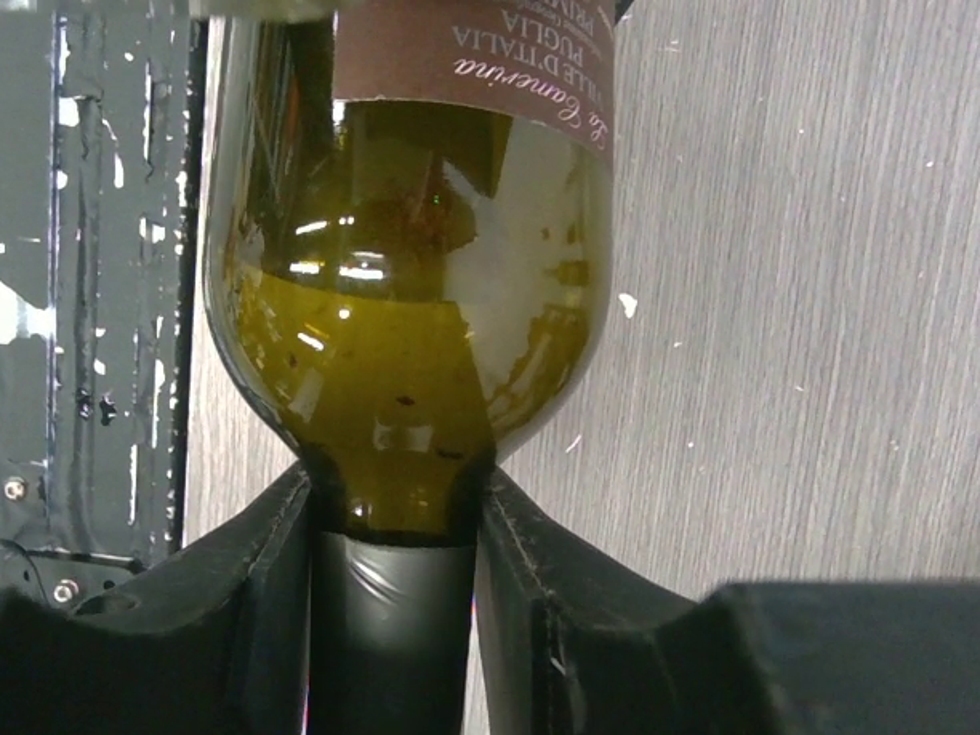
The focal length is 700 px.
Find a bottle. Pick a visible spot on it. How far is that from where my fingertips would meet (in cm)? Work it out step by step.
Where the fingertips would meet: pixel (393, 477), depth ≈ 14.9 cm
Bottle: pixel (409, 232), depth ≈ 10.3 cm
Ahead = object depth − fingertip depth = 10.3 − 14.9 = -4.6 cm
Right of the fingertips ≈ 0.3 cm
Down from the fingertips ≈ -4.2 cm
Total distance = √(ahead² + right² + down²) = √((-4.6)² + 0.3² + (-4.2)²) = 6.2 cm
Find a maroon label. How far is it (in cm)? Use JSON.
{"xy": [513, 56], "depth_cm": 10.4}
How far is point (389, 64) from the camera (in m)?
0.101
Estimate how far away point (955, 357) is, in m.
0.288
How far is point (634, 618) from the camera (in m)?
0.070
